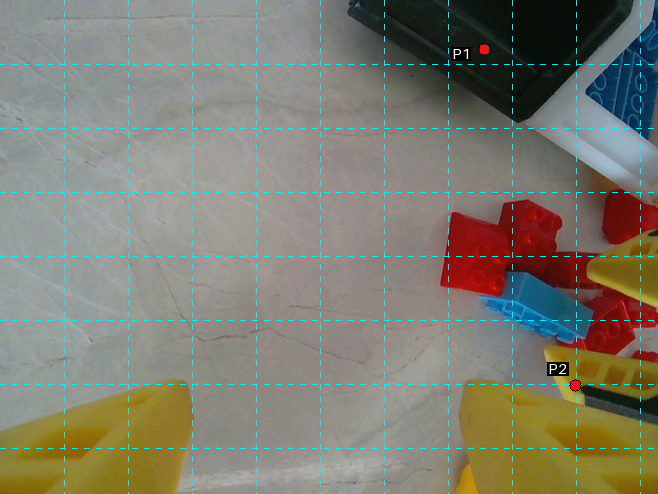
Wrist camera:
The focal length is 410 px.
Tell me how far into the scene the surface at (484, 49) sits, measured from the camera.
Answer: about 20.8 cm
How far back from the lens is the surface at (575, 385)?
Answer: about 19.5 cm
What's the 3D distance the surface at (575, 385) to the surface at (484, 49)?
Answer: about 17.5 cm
